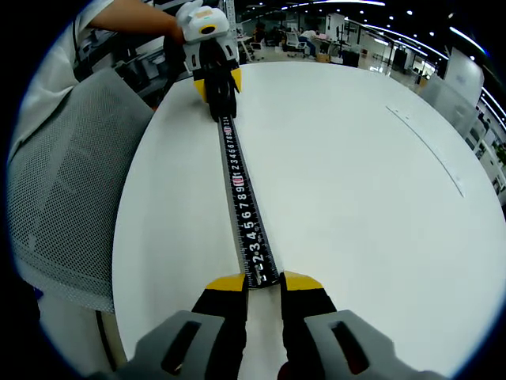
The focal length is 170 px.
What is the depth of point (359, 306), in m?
0.103
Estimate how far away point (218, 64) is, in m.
0.239
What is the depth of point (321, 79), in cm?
38.8
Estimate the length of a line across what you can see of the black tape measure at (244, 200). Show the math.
True size ~ 2.3 cm
Edge pixels: (230, 205), (254, 198)
Size in the image = sqrt((254 - 230)**2 + (205 - 198)**2) = 25 px
